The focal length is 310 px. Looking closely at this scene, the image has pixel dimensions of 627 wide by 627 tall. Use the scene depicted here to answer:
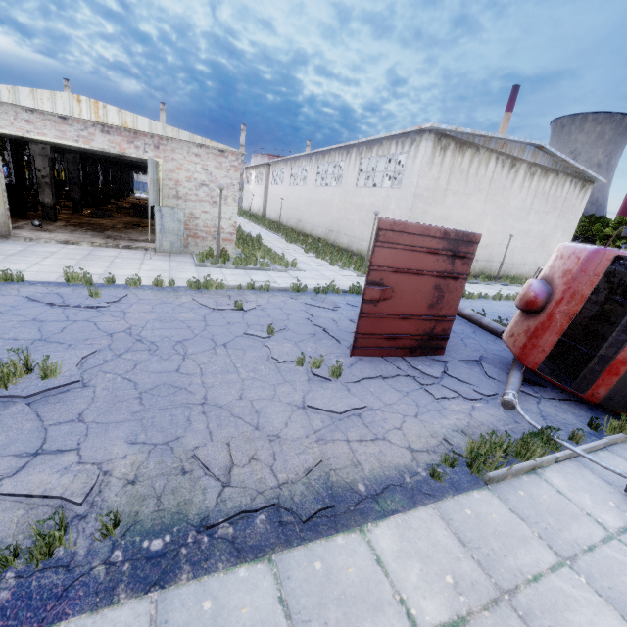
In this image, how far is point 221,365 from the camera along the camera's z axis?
608cm

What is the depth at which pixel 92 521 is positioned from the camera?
3.03m

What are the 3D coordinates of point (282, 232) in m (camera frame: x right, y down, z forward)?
(-3.07, -8.04, 31.17)

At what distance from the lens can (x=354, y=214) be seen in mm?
24109

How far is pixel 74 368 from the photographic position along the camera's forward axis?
16.9 ft

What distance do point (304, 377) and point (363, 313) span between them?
77.3 inches

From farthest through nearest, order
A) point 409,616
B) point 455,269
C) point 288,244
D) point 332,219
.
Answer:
1. point 332,219
2. point 288,244
3. point 455,269
4. point 409,616

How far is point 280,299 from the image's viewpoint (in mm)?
10734

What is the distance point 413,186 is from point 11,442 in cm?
1934

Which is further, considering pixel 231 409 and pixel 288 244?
pixel 288 244

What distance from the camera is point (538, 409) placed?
6355 millimetres

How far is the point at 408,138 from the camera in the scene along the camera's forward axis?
18.6 m

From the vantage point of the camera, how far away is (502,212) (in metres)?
21.2

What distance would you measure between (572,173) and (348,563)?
96.6 feet

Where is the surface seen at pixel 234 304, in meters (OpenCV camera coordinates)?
(-2.29, -0.27, 9.09)

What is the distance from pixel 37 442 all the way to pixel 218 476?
2.26 m

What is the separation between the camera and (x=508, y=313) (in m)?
13.8

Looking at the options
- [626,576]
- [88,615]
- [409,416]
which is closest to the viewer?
[88,615]

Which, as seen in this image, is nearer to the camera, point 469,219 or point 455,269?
point 455,269

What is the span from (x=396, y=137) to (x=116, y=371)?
20454 mm

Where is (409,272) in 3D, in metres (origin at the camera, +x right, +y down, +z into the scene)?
(2.10, -0.89, 6.84)

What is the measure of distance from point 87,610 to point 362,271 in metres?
16.1

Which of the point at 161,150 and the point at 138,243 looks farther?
the point at 138,243
